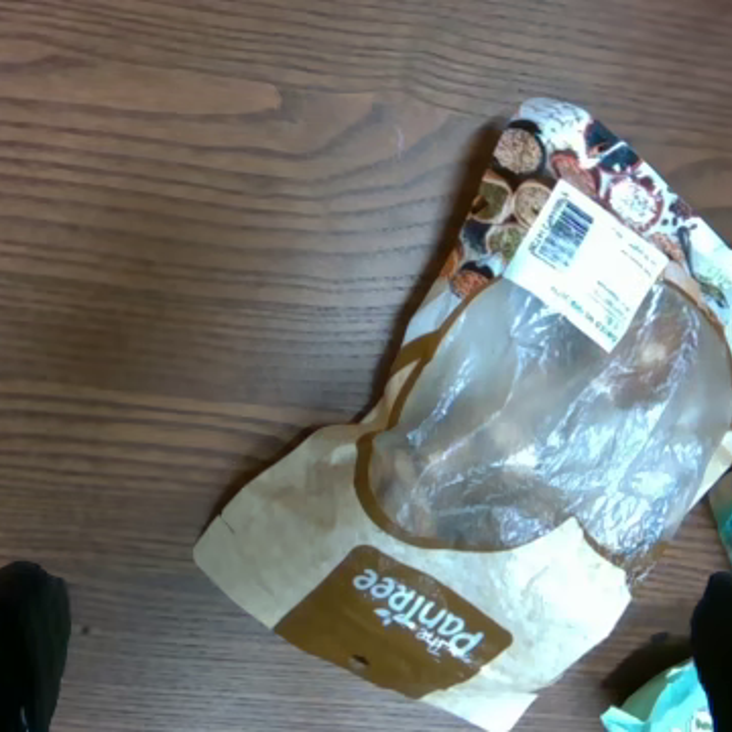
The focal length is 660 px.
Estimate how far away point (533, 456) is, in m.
0.22
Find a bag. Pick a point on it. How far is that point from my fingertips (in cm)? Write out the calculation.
Where the fingertips would meet: pixel (369, 601), depth ≈ 9.5 cm
Bag: pixel (535, 448), depth ≈ 21.9 cm
Ahead = object depth − fingertip depth = 21.9 − 9.5 = 12.4 cm
Right of the fingertips ≈ 5.4 cm
Down from the fingertips ≈ -0.7 cm
Straight-line distance = √(ahead² + right² + down²) = √(12.4² + 5.4² + (-0.7)²) = 13.5 cm
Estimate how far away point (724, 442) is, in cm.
24.4
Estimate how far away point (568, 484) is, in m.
0.22
